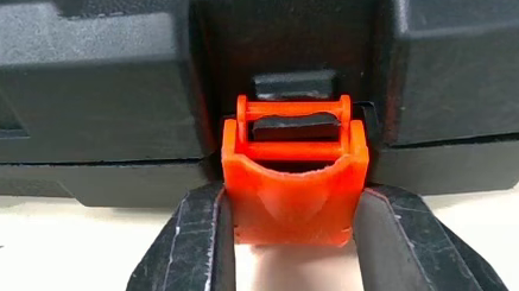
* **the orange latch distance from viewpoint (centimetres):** 10.0
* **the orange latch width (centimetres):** 2.8
